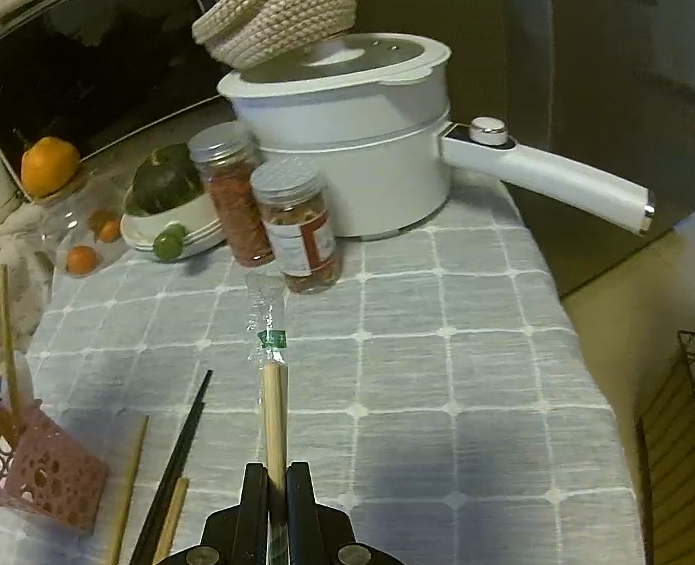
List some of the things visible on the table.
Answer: Pot, jars, chopsticks, fruit, pink basket
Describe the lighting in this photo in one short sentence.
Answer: The lighting is rather dim, with soft shadows on the table.
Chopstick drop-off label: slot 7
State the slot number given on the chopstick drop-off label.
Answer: Slot 7
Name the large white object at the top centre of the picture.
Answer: Cooking pot with a lid
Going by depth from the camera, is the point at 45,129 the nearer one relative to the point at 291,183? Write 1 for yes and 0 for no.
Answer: 0
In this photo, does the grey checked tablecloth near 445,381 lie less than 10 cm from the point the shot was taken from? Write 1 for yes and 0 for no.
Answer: 0
